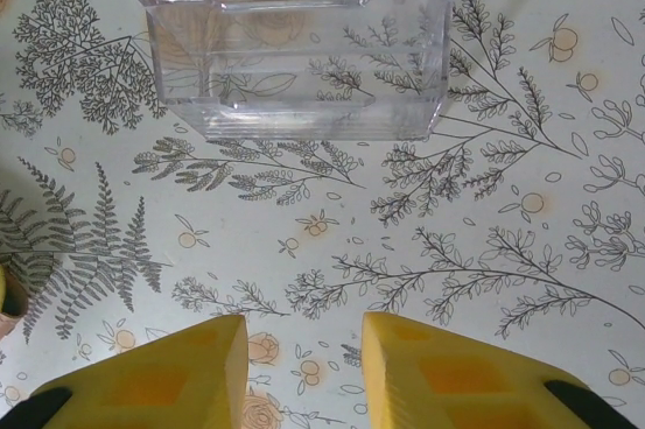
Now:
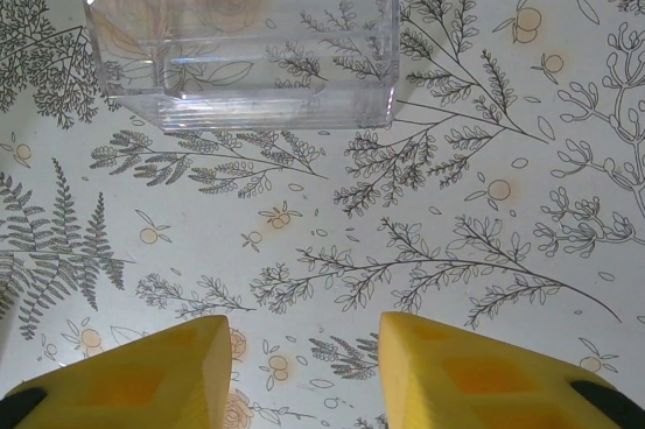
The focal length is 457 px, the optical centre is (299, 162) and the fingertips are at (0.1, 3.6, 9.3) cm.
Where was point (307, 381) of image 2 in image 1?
[337, 387]
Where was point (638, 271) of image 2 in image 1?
out of view
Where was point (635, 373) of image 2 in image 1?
out of view
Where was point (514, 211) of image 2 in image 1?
[547, 224]
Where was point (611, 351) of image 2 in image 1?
[641, 364]
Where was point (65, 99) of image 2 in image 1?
[111, 106]
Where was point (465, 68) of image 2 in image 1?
[502, 84]
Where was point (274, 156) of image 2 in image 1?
[313, 166]
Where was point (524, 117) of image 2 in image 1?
[558, 132]
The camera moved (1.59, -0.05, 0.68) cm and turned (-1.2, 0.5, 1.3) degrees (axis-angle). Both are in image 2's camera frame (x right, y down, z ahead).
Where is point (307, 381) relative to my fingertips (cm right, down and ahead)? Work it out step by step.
In image 1: (337, 387)
Lens distortion: small
Corrected for the turn = (337, 387) rotated by (1.2, -0.5, -1.3) degrees = (338, 374)
Shift in x = 338 − 307 = 31 px
Pixels from centre = 338 − 299 = 39 px
Depth = (focal length × move right − pixels from centre × move ahead) / shift = (457 × 1.59 − 39 × 0.68) / 31 = (726.63 − 26.52) / 31 = 700.11 / 31 = 22.6 cm
Right of the camera = (x − centre x) × depth / focal length = (307 − 299) × 22.6 / 457 = 0.4 cm
Down from the camera = (y − centre y) × depth / focal length = (381 − 162) × 22.6 / 457 = 10.8 cm
From the fingertips = (right, down, depth) − fingertips = (0.4, 10.8, 22.6) − (0.1, 3.6, 9.3) = (0.3, 7.2, 13.3) cm
Between the fingers? no
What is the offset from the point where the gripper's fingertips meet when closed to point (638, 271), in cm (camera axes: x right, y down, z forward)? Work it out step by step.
In image 1: out of view, so can't triangulate
Depth by eye ≈ 19.0 cm
Right of the camera ≈ 14.3 cm
Down from the camera ≈ 4.6 cm
From the fingertips = (right, down, depth) − fingertips = (14.3, 4.6, 19.0) − (0.1, 3.6, 9.3) = (14.2, 1.0, 9.7) cm
Between the fingers? no
